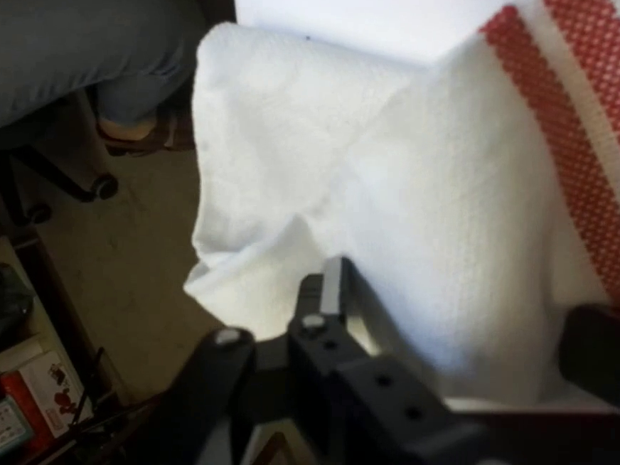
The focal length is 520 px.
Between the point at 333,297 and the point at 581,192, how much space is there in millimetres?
66

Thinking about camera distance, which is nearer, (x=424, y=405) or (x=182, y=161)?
(x=424, y=405)

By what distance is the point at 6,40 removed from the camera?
0.693m

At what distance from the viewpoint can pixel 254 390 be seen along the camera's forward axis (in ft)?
0.372

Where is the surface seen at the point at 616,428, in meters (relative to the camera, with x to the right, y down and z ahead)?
(0.055, 0.035, 0.089)

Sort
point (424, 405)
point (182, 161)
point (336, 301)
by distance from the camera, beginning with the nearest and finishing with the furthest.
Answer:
point (424, 405)
point (336, 301)
point (182, 161)

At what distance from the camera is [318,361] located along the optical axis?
0.109 m

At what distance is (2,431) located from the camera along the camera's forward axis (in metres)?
1.658

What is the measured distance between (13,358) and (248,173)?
1.854 meters

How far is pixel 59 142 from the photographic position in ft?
5.420

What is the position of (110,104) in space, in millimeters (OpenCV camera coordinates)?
(-367, -238, 1002)

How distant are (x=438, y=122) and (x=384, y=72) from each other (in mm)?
46

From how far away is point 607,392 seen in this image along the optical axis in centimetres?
11.6

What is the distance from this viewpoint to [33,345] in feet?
5.848

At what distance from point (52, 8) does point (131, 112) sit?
317mm

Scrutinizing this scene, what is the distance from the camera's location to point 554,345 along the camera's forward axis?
0.127 metres

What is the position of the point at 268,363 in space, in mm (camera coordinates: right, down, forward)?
(-9, 29, 116)

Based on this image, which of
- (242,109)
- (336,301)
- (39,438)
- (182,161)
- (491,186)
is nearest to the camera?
(491,186)

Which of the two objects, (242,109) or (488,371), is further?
(242,109)

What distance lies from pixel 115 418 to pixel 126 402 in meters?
0.304

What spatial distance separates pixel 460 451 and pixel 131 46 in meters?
0.789

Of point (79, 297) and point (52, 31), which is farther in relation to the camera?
point (79, 297)

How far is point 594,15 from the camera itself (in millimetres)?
103
